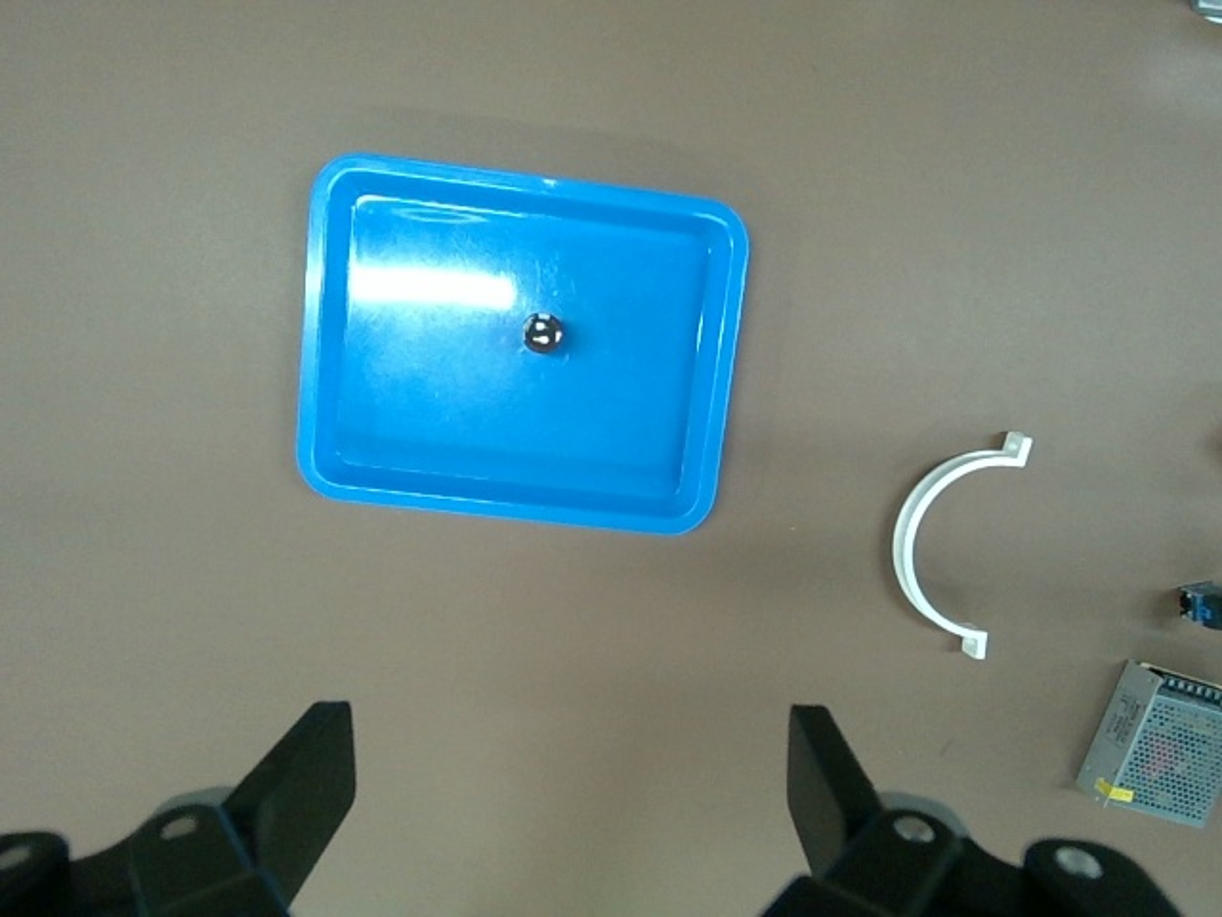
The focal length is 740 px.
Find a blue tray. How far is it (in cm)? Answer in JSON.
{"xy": [516, 512], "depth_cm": 59.7}
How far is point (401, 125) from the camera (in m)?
0.571
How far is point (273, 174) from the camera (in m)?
0.571
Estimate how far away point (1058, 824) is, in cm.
69.8
